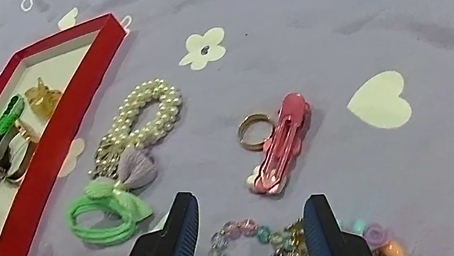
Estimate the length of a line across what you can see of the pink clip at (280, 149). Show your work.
Actual size ≈ 5.9 cm
Endpoints: (261, 193), (303, 98)
Apparent size = √((303 - 261)² + (193 - 98)²) = 104 px
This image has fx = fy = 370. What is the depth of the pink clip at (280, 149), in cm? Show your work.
Distance from the camera = focal length × actual size / apparent size = 370 × 5.9 / 104 = 21.0 cm
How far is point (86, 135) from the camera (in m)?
0.287
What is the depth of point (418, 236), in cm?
14.5
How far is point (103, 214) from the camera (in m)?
0.229
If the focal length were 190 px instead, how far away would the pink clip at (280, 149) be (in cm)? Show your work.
Distance from the camera = focal length × actual size / apparent size = 190 × 5.9 / 104 = 10.8 cm
